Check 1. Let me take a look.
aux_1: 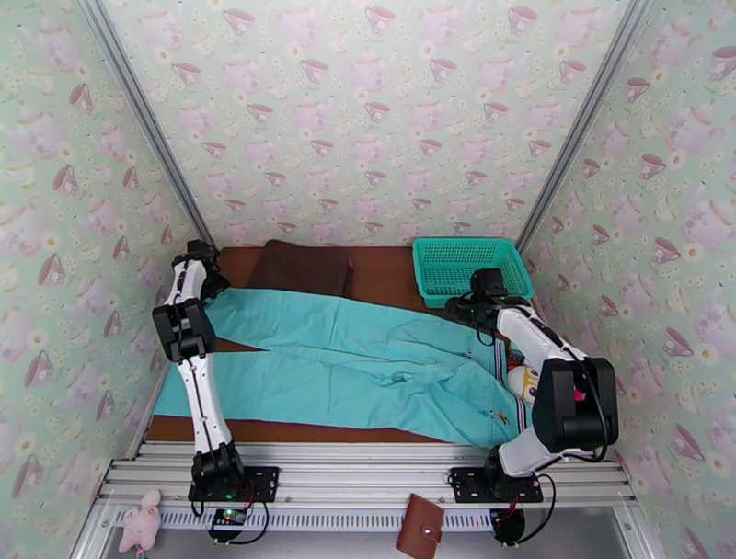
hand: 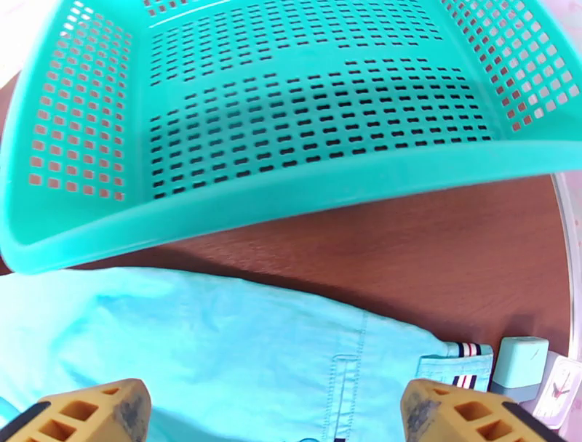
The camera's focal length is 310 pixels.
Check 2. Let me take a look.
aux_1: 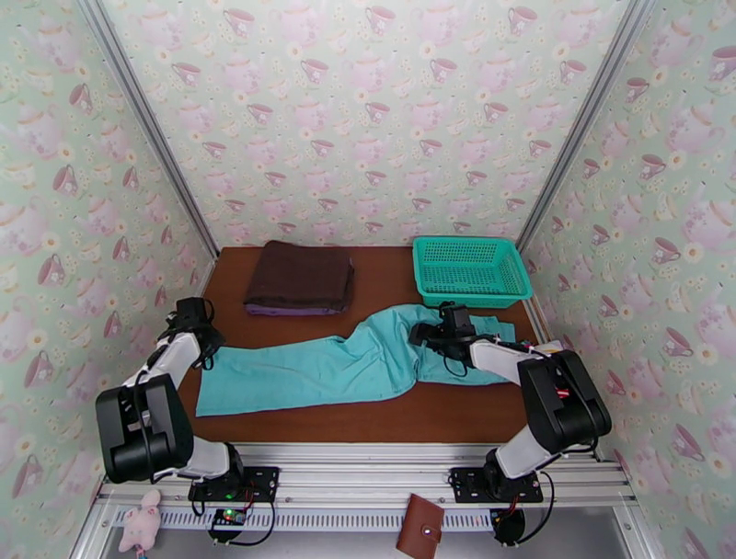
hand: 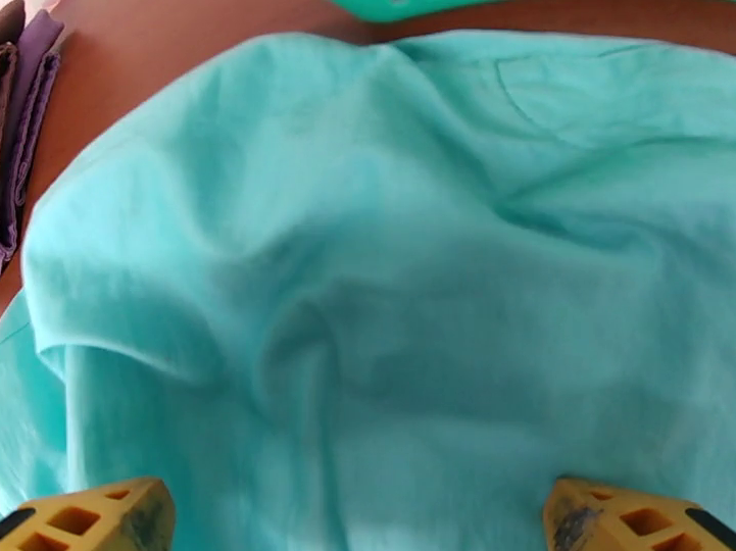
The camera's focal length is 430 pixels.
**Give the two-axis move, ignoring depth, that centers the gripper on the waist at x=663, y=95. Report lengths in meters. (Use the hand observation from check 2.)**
right 0.075 and up 0.092

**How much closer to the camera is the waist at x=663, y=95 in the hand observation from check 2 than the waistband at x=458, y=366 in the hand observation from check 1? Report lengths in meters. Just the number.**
0.075

